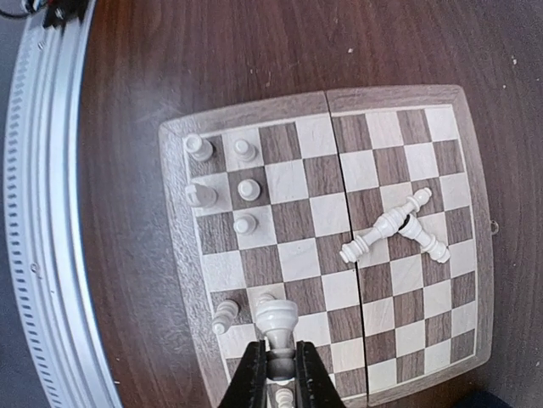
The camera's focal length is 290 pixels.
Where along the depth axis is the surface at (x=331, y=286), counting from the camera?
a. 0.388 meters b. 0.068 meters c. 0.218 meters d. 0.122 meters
c. 0.218 meters
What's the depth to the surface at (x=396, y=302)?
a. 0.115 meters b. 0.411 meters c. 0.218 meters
c. 0.218 meters
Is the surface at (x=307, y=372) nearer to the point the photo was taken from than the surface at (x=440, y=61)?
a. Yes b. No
a. Yes
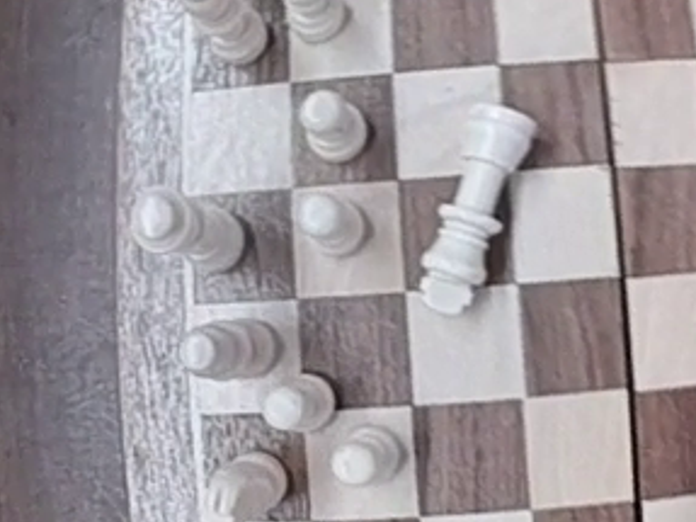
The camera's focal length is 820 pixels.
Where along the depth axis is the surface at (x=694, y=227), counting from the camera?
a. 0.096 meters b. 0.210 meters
b. 0.210 meters
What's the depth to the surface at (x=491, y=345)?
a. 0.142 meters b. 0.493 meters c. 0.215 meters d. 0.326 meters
c. 0.215 meters
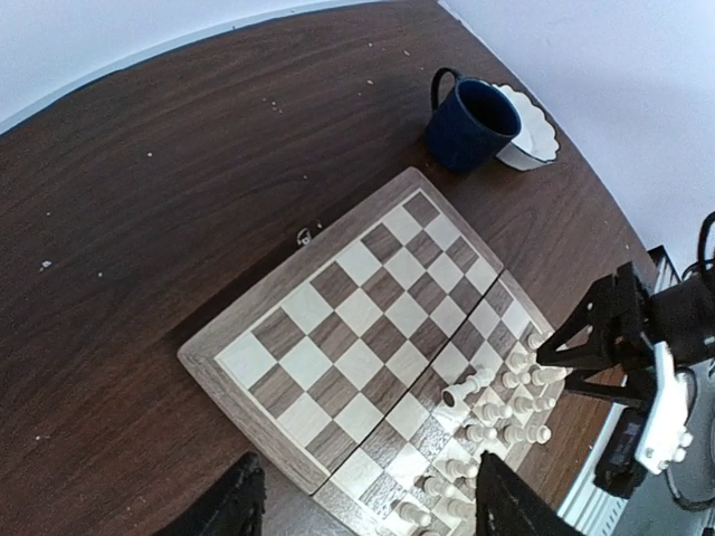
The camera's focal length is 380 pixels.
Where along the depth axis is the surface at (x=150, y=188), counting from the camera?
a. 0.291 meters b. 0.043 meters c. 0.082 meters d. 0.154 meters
a. 0.291 meters
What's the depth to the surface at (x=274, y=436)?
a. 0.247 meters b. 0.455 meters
a. 0.247 meters
